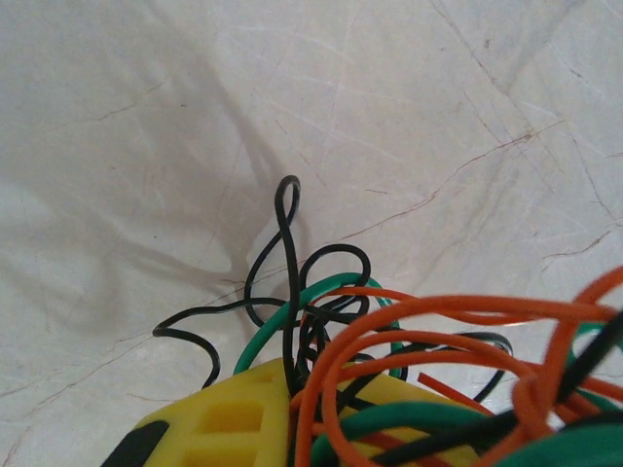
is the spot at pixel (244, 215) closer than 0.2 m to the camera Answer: yes
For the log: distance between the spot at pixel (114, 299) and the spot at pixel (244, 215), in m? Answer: 0.040
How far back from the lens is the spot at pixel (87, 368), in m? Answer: 0.101
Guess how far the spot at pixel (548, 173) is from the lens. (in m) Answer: 0.123
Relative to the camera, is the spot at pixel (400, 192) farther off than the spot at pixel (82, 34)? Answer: yes
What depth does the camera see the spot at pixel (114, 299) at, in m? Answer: 0.098
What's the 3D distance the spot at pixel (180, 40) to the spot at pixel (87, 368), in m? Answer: 0.086
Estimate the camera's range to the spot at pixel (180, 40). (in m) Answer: 0.085
